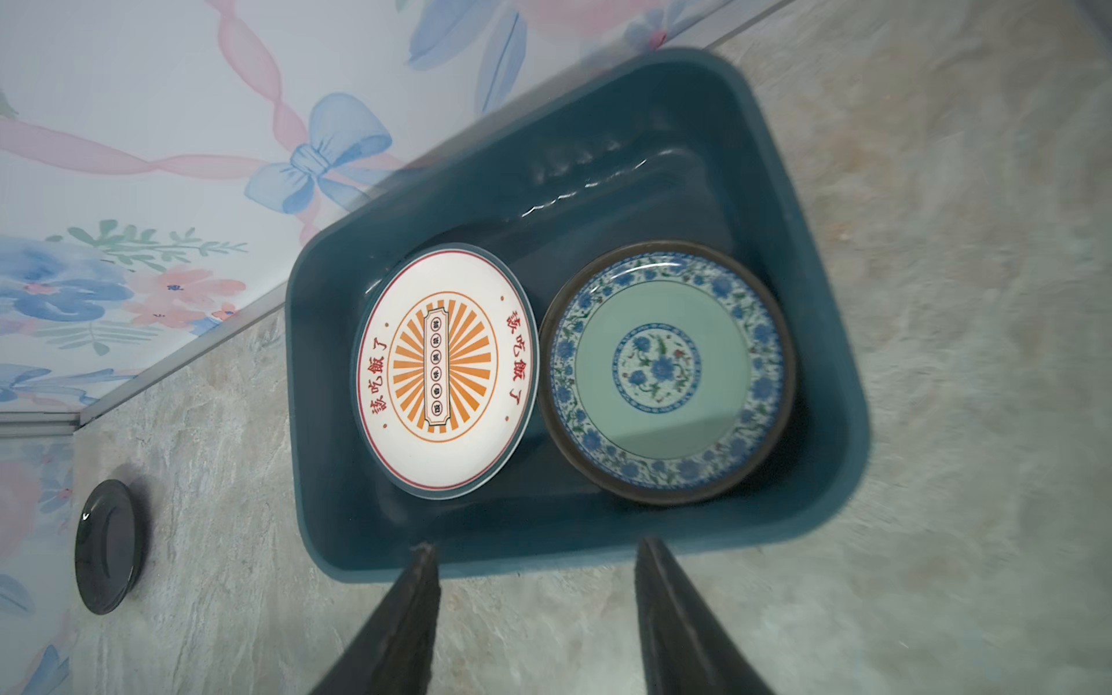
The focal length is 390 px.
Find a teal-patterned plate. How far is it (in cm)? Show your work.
Pixel: (666, 343)
Endpoints: (542, 372), (794, 372)
Span in pixels = 794 - 542 = 252 px
Physical span: about 14.7 cm
Distance from the camera = focal length * physical span / span in pixels = 390 * 14.7 / 252 = 22.8 cm
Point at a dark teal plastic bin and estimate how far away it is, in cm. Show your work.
Pixel: (646, 157)
Endpoints: (287, 348), (827, 283)
Span in pixels = sqrt((827 - 287)^2 + (348 - 283)^2) = 544 px
Physical span: about 35.9 cm
Distance from the camera = focal length * physical span / span in pixels = 390 * 35.9 / 544 = 25.7 cm
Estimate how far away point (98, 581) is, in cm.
49.8
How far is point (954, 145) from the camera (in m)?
0.219
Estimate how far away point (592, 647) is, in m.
0.263
